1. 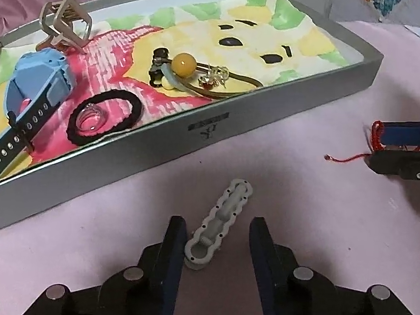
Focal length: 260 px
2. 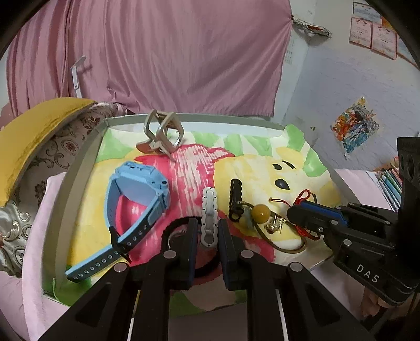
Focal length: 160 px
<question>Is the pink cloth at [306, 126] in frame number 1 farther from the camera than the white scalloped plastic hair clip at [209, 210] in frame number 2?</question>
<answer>yes</answer>
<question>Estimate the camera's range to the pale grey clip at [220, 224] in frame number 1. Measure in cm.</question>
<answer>12.5</answer>
